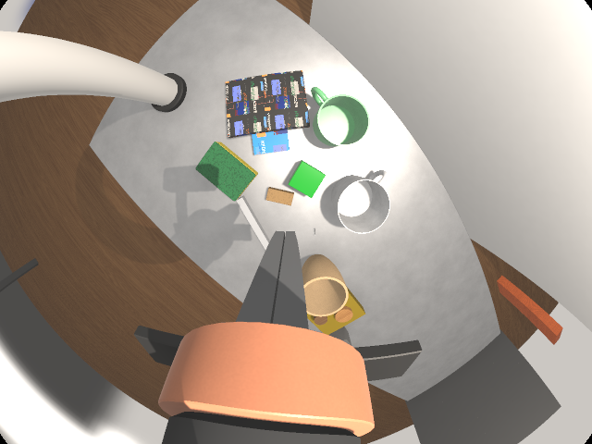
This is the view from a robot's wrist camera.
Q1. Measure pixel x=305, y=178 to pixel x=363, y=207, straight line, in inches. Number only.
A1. 6

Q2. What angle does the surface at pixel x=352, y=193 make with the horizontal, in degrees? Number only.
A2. 0

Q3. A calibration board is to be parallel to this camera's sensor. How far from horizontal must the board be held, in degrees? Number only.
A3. 19

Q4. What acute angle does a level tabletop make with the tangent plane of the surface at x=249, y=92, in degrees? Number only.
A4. 11

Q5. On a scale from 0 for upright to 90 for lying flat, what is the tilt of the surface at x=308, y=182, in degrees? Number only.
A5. 90

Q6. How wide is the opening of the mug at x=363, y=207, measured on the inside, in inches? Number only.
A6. 4

